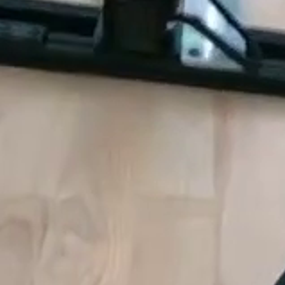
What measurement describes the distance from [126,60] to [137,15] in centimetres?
3.4

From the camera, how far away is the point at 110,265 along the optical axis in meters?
0.320

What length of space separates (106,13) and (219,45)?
0.275 ft

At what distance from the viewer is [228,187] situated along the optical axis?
368 millimetres

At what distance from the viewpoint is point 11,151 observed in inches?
15.13

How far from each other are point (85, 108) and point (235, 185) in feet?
0.397

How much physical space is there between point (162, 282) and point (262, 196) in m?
0.093

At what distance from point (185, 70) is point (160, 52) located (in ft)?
0.074

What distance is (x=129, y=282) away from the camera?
12.27 inches

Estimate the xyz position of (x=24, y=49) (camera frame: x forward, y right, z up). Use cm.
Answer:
(44.3, -8.0, 6.6)

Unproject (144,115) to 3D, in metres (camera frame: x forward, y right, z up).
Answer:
(0.421, 0.003, 0.019)

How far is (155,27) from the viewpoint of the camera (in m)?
0.432

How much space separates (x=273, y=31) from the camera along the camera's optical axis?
488 mm

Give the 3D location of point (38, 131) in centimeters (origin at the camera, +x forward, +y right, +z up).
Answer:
(40.1, -6.4, 0.7)

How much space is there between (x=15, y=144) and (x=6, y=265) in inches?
3.77

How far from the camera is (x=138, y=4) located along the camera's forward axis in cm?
42.1

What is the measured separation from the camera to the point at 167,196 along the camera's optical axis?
361mm

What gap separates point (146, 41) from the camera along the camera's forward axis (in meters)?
0.439
